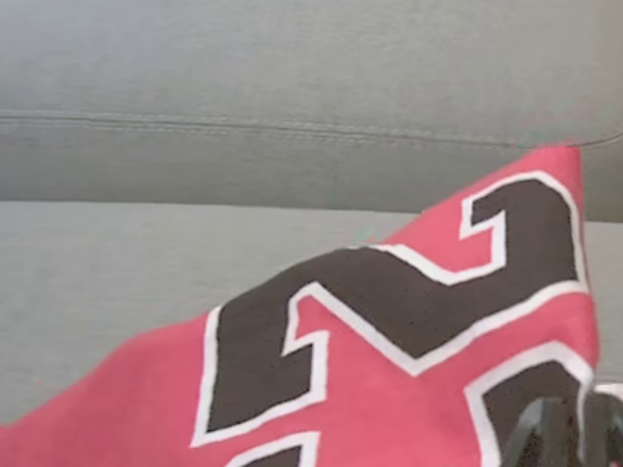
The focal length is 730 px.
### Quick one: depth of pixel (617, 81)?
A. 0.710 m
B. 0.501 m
B

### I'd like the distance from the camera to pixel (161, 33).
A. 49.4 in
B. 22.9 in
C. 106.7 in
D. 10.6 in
B

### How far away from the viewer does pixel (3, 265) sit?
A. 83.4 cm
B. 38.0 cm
B

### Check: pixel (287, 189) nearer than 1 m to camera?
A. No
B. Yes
B

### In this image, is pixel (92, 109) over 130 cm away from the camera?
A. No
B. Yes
A

